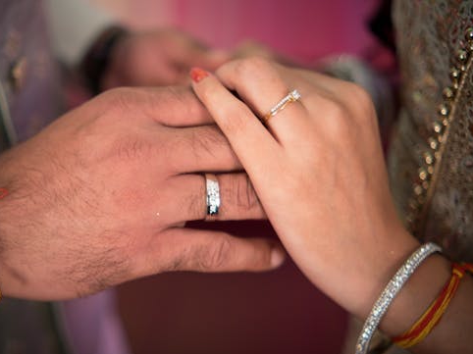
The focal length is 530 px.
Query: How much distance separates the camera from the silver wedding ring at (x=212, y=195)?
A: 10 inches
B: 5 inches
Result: A
